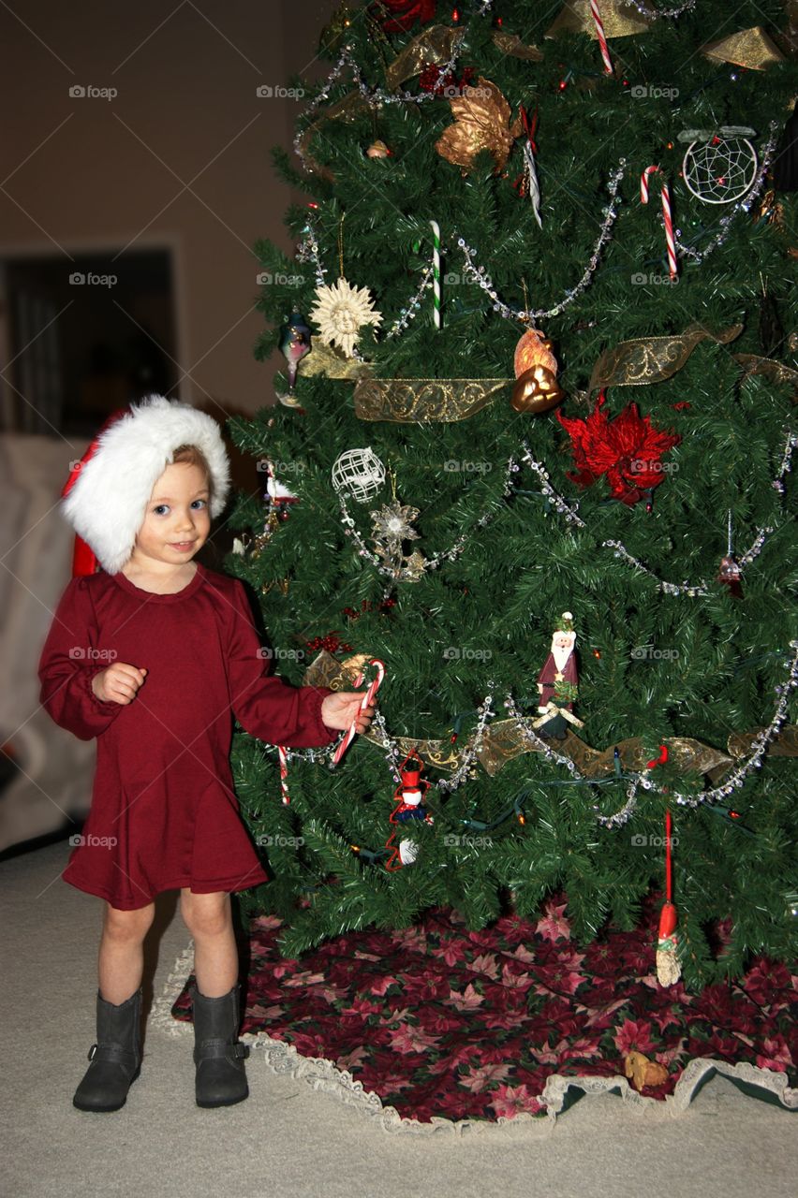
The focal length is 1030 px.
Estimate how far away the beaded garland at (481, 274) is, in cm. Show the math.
Endpoints: (457, 246), (626, 165)
Actual size ≈ 30.5 cm
Apparent size = √((626 - 457)² + (246 - 165)²) = 187 px
Depth = focal length · actual size / apparent size = 1030 · 30.5 / 187 = 168.0 cm
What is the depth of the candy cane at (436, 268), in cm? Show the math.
Endpoints: (435, 221), (438, 330)
Actual size ≈ 17.6 cm
Apparent size = √((438 - 435)² + (330 - 221)²) = 109 px
Depth = focal length · actual size / apparent size = 1030 · 17.6 / 109 = 166.3 cm
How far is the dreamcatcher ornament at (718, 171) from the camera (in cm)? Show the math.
Endpoints: (681, 166), (758, 166)
Actual size ≈ 12.7 cm
Apparent size = 758 - 681 = 77 px
Depth = focal length · actual size / apparent size = 1030 · 12.7 / 77 = 169.9 cm
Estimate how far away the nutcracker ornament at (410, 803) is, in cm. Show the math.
Endpoints: (413, 749), (392, 872)
Actual size ≈ 21.0 cm
Apparent size = √((413 - 392)² + (872 - 749)²) = 125 px
Depth = focal length · actual size / apparent size = 1030 · 21.0 / 125 = 173.0 cm
